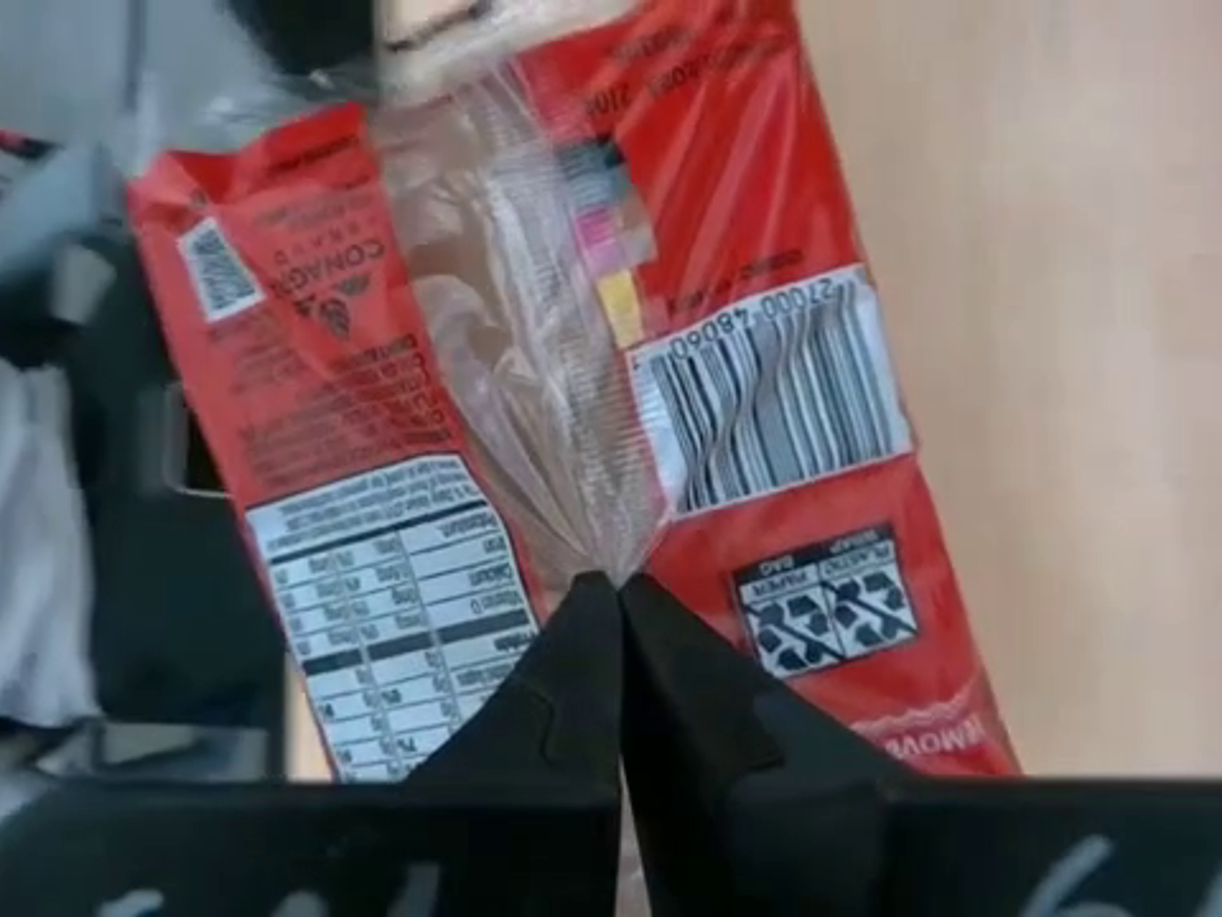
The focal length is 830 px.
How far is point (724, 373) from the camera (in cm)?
11.1
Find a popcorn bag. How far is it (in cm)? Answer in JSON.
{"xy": [518, 301], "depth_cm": 11.3}
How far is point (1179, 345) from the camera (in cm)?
17.0
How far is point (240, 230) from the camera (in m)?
0.117
